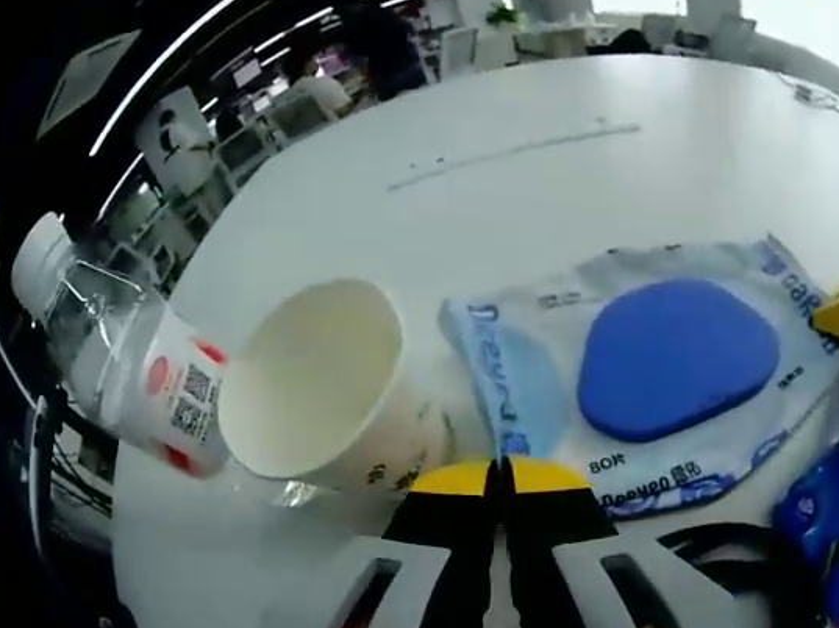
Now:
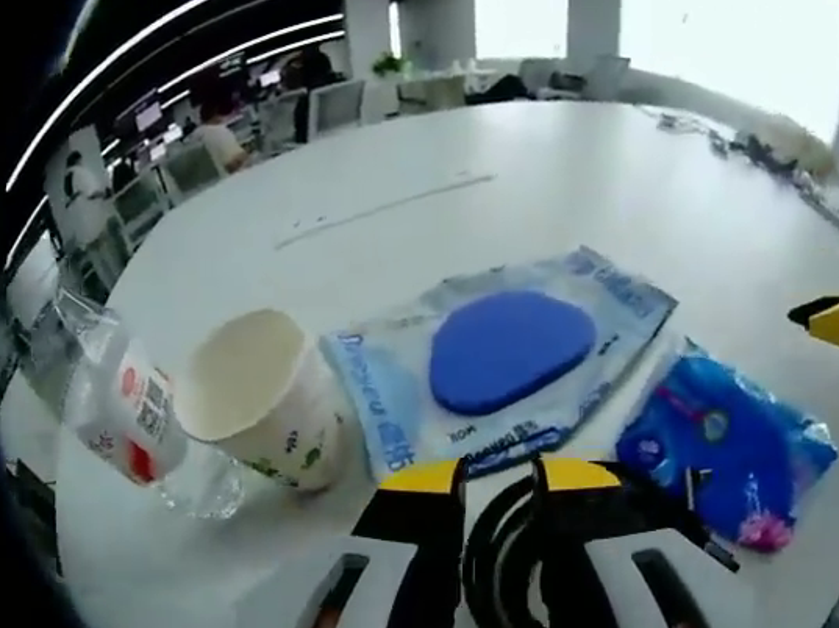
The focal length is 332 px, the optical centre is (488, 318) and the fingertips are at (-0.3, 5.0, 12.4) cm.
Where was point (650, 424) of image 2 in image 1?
[814, 481]
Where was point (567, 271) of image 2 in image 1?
[755, 265]
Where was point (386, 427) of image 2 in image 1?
[514, 438]
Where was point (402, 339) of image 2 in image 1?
[549, 324]
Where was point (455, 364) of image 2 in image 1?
[612, 369]
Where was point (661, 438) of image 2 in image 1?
[819, 497]
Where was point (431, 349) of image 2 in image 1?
[586, 343]
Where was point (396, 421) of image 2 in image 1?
[526, 432]
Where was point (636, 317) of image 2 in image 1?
[824, 348]
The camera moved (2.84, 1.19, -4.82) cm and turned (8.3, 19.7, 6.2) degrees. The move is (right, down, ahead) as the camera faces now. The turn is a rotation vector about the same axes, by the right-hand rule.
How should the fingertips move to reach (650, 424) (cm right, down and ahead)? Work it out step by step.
Same point in image 1: (814, 481)
Lens distortion: too large to triangulate
Depth ≈ 15.5 cm
Right of the camera ≈ 8.7 cm
Down from the camera ≈ 5.7 cm
Offset = (right, down, depth) - fingertips = (8.7, 5.7, 15.5) - (-0.3, 5.0, 12.4) = (9.0, 0.7, 3.1) cm
Is that point where the fingertips would close? no
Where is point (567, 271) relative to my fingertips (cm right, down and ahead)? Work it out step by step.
Same point in image 1: (755, 265)
Lens distortion: too large to triangulate
Depth ≈ 25.3 cm
Right of the camera ≈ 6.2 cm
Down from the camera ≈ -3.7 cm
Offset = (right, down, depth) - fingertips = (6.2, -3.7, 25.3) - (-0.3, 5.0, 12.4) = (6.5, -8.7, 12.9) cm
Is that point where the fingertips would close? no
